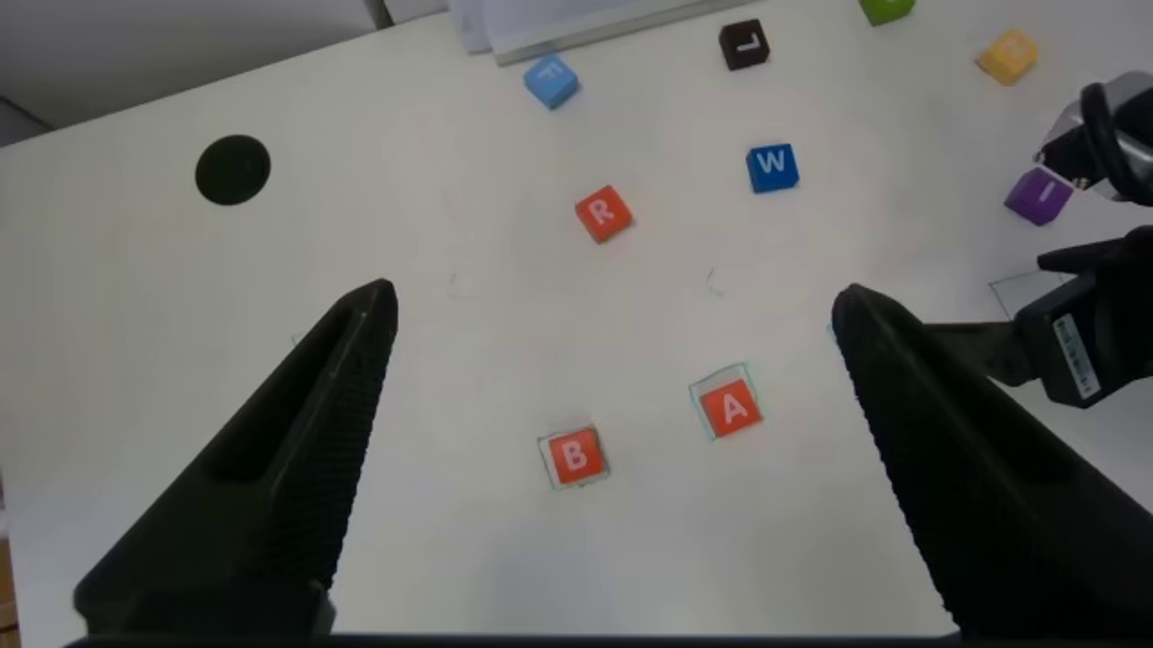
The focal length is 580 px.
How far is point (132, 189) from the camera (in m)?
0.445
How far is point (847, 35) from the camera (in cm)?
45.6
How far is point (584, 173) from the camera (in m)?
0.437
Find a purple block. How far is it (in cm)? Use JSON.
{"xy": [1038, 197], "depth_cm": 40.9}
